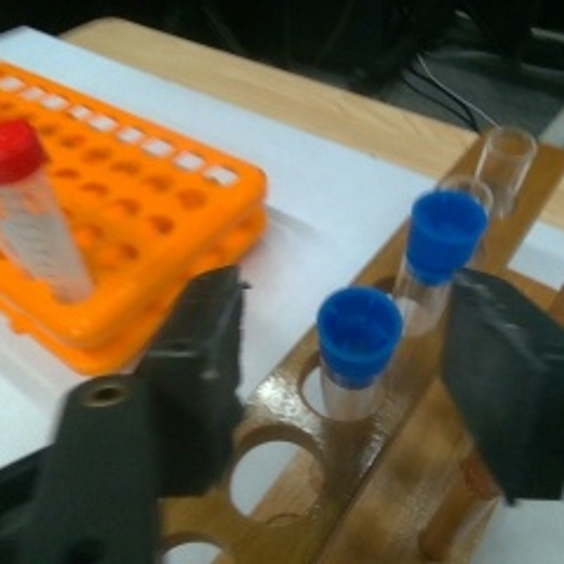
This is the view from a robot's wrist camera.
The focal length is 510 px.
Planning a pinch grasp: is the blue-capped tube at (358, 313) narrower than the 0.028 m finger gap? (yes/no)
Yes
